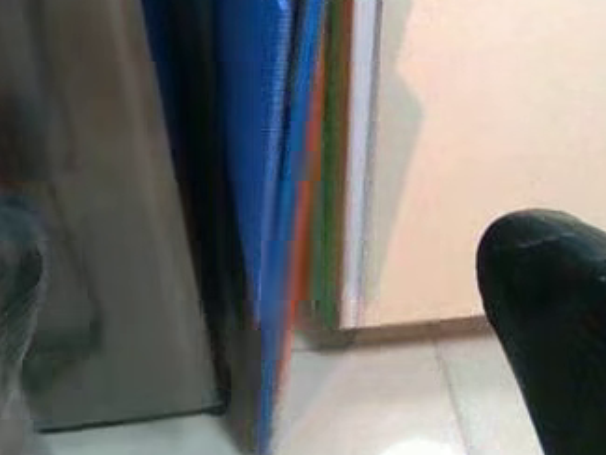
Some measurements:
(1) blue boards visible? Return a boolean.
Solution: true
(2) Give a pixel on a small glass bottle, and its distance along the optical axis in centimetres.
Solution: not in view
